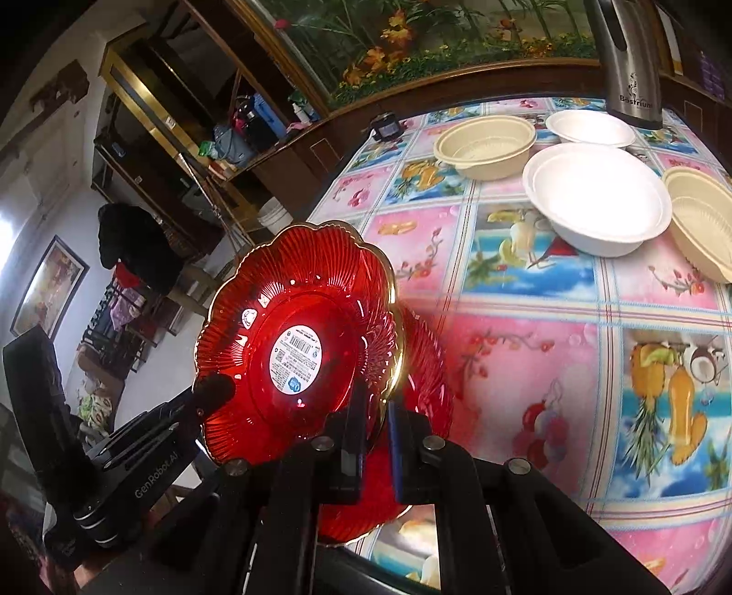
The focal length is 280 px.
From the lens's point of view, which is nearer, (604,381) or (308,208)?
(604,381)

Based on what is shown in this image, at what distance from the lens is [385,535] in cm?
15.6

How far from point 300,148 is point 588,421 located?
1.64 m

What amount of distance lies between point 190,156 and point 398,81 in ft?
5.50

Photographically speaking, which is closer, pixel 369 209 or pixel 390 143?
pixel 369 209

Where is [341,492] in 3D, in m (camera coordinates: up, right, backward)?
(-0.047, -0.009, -0.064)

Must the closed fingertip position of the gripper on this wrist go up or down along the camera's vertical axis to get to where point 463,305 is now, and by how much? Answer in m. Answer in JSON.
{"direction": "up", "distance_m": 0.045}

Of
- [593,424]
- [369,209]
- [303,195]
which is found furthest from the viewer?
[303,195]

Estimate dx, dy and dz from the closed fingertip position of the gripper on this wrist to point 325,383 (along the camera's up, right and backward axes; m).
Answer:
(-0.001, -0.028, -0.023)

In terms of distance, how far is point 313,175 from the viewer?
1460mm

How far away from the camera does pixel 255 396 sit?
17.6 cm

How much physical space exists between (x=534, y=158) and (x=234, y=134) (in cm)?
188.8

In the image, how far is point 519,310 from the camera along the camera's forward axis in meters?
0.21

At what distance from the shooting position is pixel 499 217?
27.1 centimetres

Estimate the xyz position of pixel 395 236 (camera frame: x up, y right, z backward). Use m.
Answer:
(0.096, 0.026, -0.334)

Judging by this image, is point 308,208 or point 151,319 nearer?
point 308,208

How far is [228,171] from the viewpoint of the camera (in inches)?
63.81

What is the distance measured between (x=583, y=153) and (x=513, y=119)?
14.4 cm

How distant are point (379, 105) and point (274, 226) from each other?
118.9 centimetres

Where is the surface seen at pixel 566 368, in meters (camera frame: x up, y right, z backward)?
(-0.038, 0.138, -0.166)

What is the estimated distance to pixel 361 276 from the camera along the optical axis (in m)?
0.15

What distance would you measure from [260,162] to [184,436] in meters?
1.76

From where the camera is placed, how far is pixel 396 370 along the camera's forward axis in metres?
0.11

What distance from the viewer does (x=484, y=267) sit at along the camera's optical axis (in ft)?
0.81

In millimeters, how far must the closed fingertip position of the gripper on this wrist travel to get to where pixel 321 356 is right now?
45

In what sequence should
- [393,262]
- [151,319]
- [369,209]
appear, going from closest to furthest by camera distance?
[393,262] < [369,209] < [151,319]

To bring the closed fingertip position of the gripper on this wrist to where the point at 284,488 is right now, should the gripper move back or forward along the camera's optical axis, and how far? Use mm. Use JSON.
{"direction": "back", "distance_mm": 71}
